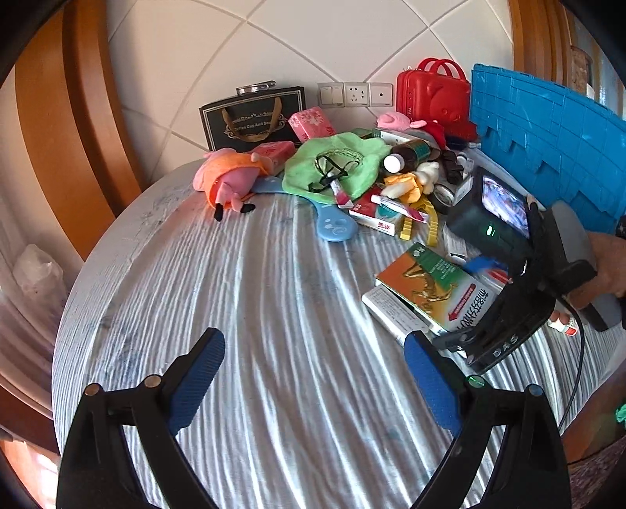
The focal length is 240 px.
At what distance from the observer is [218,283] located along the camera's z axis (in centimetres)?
28.3

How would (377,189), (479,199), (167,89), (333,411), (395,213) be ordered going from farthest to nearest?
(167,89)
(377,189)
(395,213)
(333,411)
(479,199)

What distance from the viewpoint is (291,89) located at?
48.6cm

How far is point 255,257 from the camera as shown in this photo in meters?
0.310

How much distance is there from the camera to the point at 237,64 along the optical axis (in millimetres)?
483

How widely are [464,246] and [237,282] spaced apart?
29.5 cm

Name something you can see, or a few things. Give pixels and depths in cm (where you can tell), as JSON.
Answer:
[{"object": "white box", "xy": [391, 313], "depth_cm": 21.9}, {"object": "blue crate", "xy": [548, 137]}, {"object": "pig plush", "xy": [231, 176], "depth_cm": 36.5}, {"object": "round grey table", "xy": [235, 313], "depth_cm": 25.0}]

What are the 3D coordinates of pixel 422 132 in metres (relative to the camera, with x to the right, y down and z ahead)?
(0.266, -0.319, 0.470)

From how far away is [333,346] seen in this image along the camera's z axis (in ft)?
0.708

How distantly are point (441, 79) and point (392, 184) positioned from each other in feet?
1.649

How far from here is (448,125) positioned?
556 millimetres

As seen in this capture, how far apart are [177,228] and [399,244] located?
37.2cm

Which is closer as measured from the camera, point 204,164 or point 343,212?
point 343,212

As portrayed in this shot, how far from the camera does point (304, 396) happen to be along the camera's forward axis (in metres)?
0.184

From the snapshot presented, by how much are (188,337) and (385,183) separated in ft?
1.158

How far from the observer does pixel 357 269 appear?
0.280 meters

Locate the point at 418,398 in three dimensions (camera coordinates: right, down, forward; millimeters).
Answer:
(92, 115, 169)

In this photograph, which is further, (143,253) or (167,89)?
(167,89)
